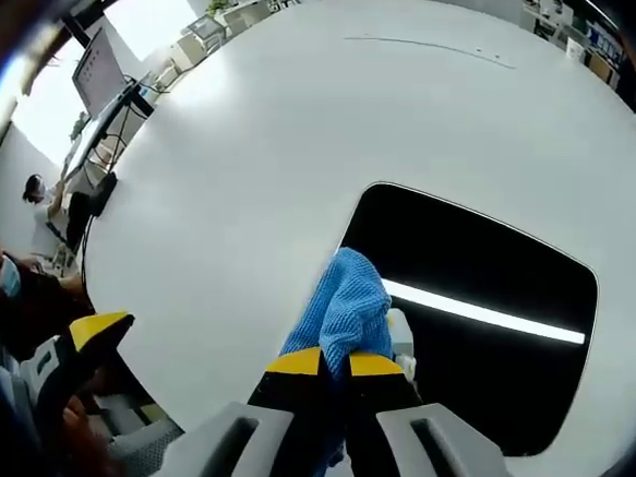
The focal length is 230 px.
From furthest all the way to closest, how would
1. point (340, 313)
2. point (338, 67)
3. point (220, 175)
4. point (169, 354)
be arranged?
point (338, 67) > point (220, 175) > point (169, 354) > point (340, 313)

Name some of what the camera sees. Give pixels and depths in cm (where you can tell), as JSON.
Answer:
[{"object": "blue cloth", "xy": [345, 303], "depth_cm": 9.5}, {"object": "mirror", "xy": [483, 309]}, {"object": "tabletop", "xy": [287, 122], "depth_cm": 21.8}]

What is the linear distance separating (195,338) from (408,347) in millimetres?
161

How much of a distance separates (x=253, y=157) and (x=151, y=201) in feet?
0.527

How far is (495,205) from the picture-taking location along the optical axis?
0.139 metres

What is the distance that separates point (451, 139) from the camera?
0.553 ft

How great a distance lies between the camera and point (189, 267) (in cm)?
18.3

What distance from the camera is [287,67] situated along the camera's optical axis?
0.902 feet

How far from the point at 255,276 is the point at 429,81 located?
28.3 centimetres

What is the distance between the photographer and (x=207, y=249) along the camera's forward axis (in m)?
0.185

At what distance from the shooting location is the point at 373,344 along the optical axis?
98 mm

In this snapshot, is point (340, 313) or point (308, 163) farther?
point (308, 163)

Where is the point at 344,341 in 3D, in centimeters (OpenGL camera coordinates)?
(1.1, -4.3, -9.0)

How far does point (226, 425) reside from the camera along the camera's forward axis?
0.147 ft

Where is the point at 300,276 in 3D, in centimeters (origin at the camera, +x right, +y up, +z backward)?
(-1.2, -2.6, -15.6)

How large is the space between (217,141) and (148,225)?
0.131 m

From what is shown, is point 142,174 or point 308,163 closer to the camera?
point 308,163

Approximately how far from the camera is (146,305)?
0.600 feet
